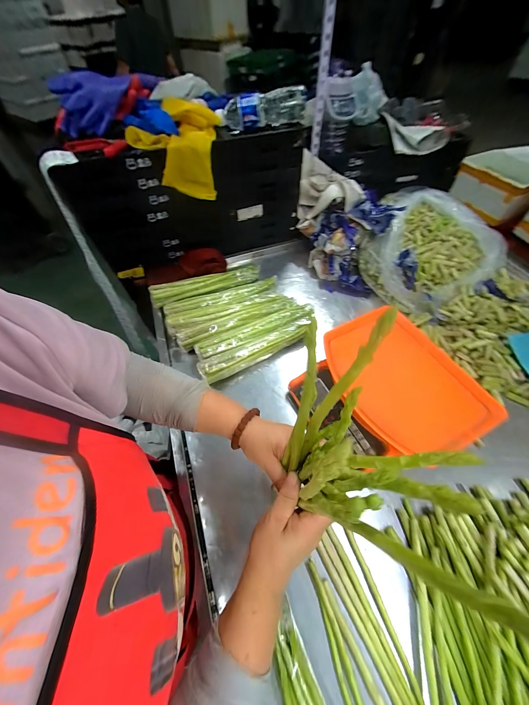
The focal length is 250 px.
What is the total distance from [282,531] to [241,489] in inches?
9.60

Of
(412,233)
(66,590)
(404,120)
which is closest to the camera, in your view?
(66,590)

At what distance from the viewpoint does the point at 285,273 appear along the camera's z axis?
82.4 cm

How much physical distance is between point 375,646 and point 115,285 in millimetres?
1012

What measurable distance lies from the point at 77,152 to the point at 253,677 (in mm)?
917

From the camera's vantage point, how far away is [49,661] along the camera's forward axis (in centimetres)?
13.7

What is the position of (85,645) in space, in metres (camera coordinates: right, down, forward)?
(-0.105, 0.172, 0.148)

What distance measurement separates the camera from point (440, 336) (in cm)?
65.1

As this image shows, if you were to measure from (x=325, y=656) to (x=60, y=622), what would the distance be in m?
0.404

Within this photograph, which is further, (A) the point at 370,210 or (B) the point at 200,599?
(A) the point at 370,210

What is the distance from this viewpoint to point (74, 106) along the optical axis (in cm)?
59.4

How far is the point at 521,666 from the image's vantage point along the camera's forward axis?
317 millimetres

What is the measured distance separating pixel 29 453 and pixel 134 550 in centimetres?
10.2

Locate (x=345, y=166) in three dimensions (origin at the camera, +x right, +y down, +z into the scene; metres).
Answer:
(0.258, -0.597, 0.811)

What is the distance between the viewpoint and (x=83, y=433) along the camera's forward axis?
0.202 m

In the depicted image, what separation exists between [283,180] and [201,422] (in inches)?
27.18

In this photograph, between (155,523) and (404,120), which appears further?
(404,120)

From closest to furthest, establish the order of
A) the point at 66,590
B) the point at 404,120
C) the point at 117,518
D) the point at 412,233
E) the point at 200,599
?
the point at 66,590
the point at 117,518
the point at 200,599
the point at 412,233
the point at 404,120

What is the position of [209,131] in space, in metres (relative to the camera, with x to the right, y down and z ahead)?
(-0.140, -0.557, 0.638)

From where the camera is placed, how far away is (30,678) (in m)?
0.130

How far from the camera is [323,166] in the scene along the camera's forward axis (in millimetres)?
771

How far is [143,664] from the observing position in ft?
0.548

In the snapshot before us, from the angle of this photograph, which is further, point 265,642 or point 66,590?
point 265,642
